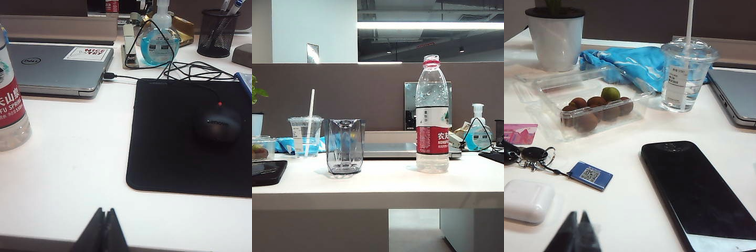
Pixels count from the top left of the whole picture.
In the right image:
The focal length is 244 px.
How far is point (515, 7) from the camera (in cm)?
215.7
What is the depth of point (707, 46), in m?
0.424
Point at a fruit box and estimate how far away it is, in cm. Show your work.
Position in the image: (593, 101)
Edges: (527, 109), (648, 98)
Span in the image = sqrt((648 - 527)**2 + (109 - 98)**2) = 121 px
Actual span ~ 21.4 cm
Depth = focal length * actual span / span in the image = 244 * 21.4 / 121 = 43.2 cm
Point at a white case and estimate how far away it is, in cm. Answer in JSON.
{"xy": [523, 200], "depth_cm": 24.7}
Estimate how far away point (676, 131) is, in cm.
39.8
